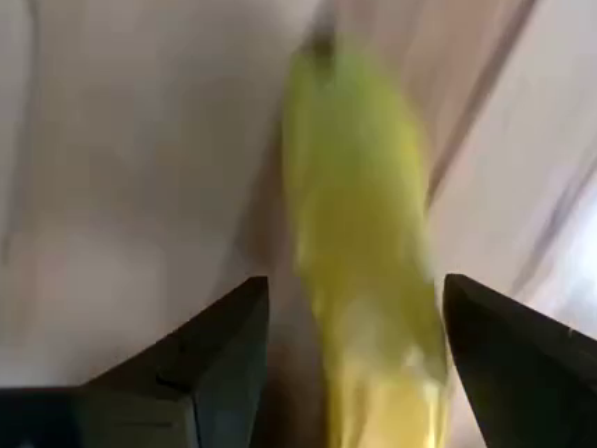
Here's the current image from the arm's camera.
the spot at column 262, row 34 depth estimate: 0.094 m
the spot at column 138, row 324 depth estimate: 0.124 m
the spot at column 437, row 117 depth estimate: 0.103 m
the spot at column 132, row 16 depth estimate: 0.092 m
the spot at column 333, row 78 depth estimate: 0.094 m
